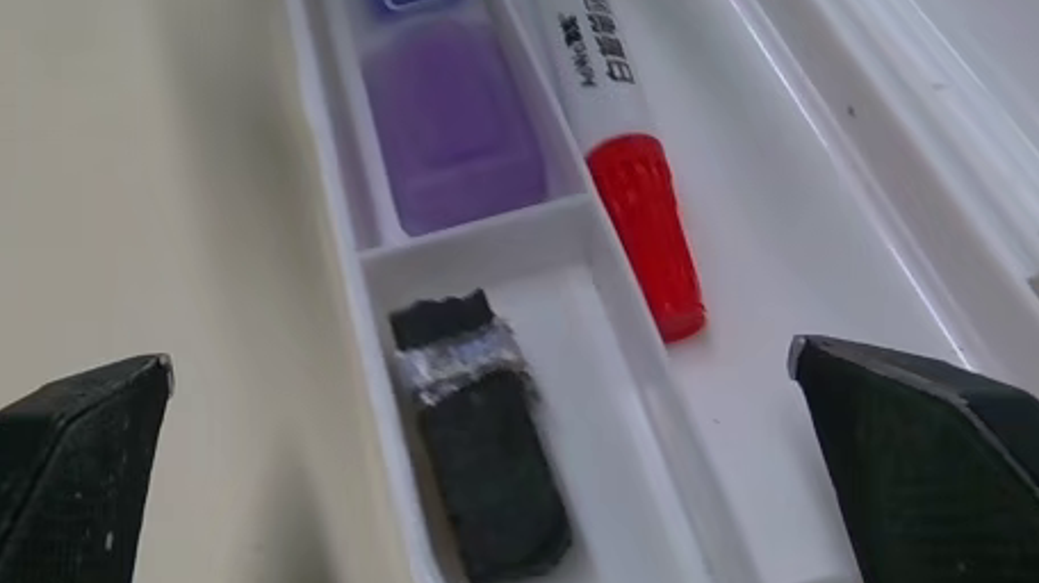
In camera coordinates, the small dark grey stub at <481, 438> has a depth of 13 cm.
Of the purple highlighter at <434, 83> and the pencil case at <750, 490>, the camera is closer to the pencil case.
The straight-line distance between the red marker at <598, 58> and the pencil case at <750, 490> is 8 cm.
